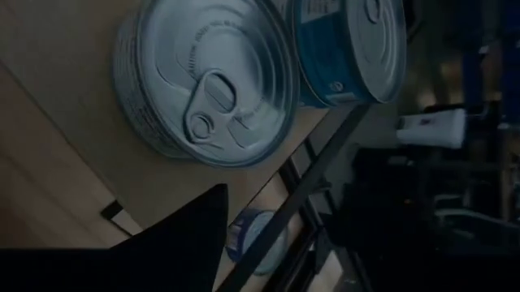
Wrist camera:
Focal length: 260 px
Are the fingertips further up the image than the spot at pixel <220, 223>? Yep
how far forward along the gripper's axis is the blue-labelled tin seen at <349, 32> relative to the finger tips About 0.038 m
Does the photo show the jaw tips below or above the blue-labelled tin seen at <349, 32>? Below
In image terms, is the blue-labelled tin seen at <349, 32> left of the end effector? Nope
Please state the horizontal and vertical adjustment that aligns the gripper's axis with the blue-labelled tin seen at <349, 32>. Right by 0.030 m, then up by 0.063 m
